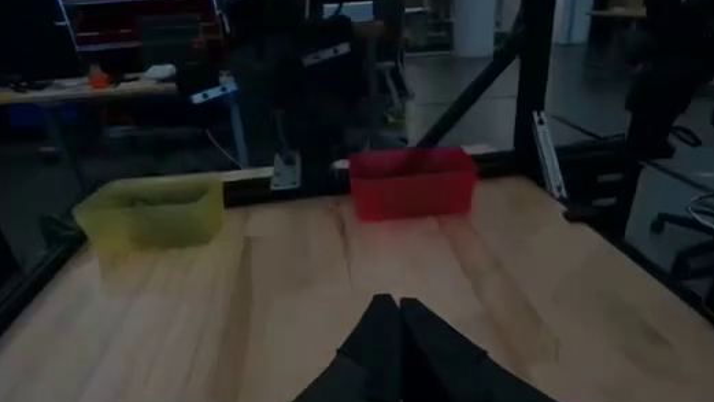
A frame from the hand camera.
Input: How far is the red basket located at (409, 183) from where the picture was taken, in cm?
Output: I'd say 63.0 centimeters.
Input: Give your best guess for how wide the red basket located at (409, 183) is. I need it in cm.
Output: Around 18.1 centimeters across.
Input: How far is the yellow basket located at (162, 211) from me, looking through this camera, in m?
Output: It's about 0.600 meters away.
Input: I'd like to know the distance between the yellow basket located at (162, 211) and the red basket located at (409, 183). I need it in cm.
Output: ~34.1 centimeters
